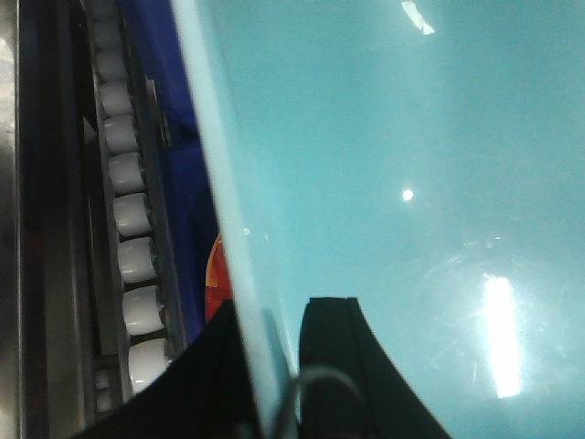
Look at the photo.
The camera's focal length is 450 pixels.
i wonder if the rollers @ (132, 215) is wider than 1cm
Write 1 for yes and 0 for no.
1

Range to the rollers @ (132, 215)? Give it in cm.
Around 33.6cm

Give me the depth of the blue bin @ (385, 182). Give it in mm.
Around 191mm

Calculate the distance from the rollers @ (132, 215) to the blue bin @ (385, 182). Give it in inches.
Around 8.4in

